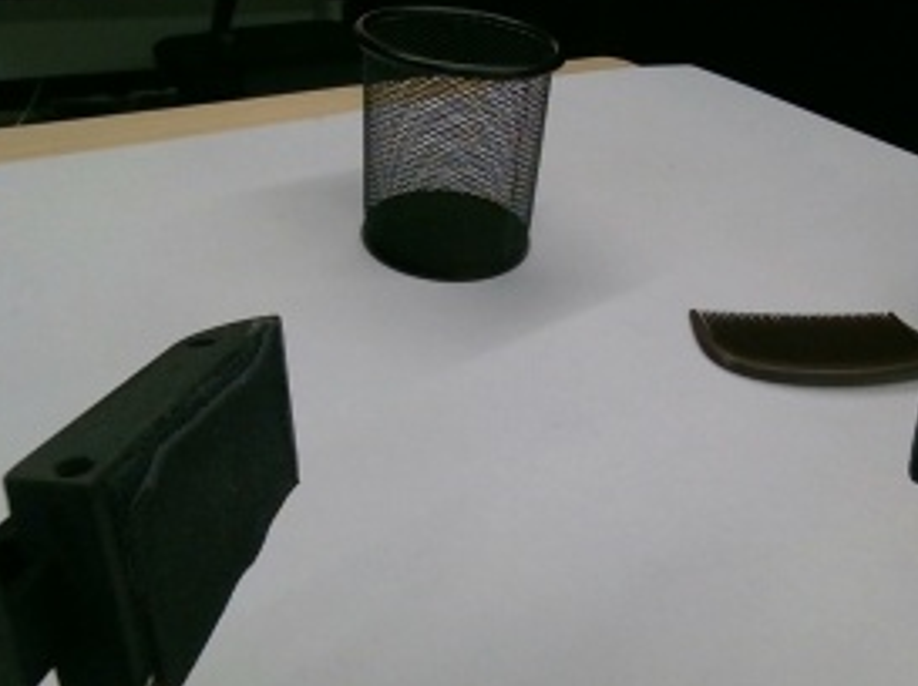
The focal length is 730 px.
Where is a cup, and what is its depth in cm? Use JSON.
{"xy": [432, 166], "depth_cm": 30.5}
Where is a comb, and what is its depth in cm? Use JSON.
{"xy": [791, 348], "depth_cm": 32.7}
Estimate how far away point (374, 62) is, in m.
0.288
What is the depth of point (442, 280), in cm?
33.8
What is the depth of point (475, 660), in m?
0.192
